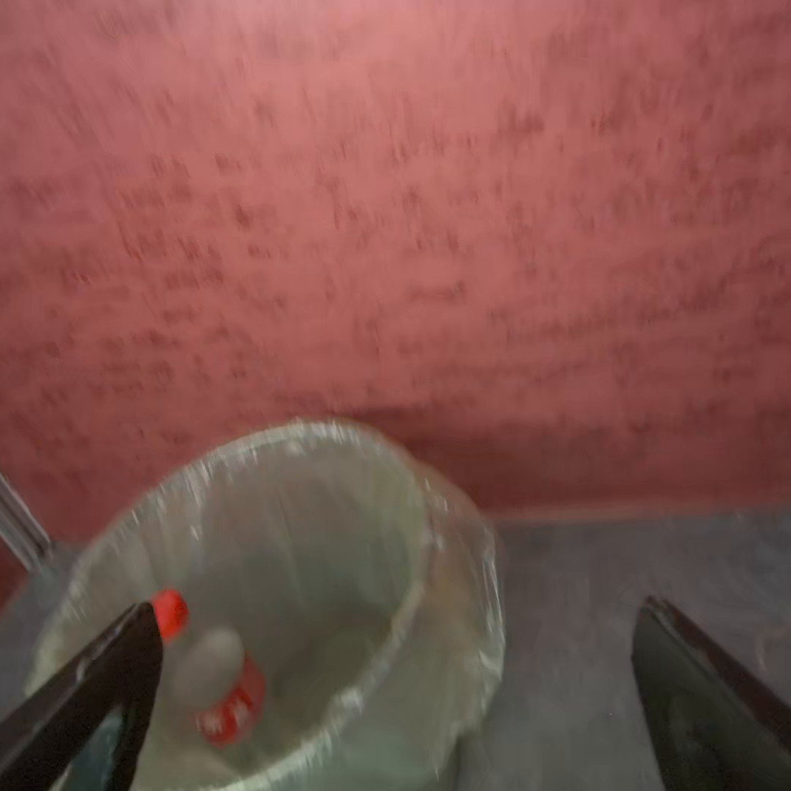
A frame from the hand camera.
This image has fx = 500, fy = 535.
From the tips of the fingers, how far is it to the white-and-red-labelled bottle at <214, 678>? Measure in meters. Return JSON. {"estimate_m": 0.437}
